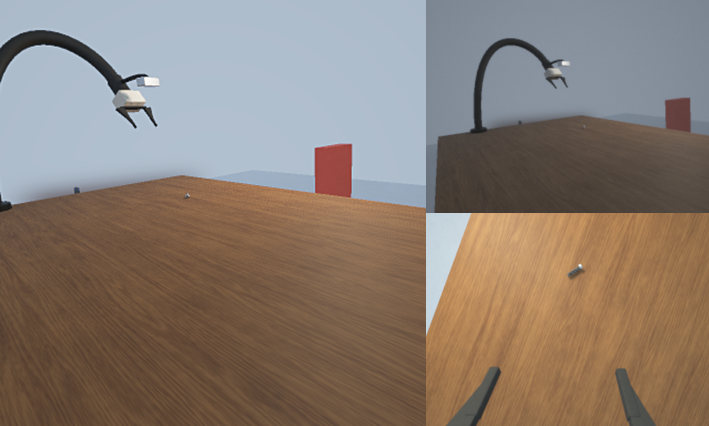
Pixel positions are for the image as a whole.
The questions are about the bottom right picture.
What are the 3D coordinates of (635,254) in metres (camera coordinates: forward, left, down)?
(0.333, -0.149, -0.143)

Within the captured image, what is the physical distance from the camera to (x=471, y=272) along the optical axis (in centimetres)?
34.1

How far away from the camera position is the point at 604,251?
335 mm

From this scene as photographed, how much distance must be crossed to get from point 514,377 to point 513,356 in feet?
0.14

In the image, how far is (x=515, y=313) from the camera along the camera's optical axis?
0.34m

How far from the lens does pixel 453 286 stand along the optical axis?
1.119 ft

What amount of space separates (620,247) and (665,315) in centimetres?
17.9

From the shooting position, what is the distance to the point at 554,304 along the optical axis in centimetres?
33.4

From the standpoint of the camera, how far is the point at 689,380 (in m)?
0.32

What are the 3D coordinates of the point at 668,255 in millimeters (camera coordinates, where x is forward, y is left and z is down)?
(330, -223, -141)

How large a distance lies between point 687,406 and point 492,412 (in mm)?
431

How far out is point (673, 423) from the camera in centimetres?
31.8

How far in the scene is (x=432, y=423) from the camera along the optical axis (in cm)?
33.3

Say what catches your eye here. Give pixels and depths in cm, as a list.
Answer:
- bolt (575, 270): 32.6 cm
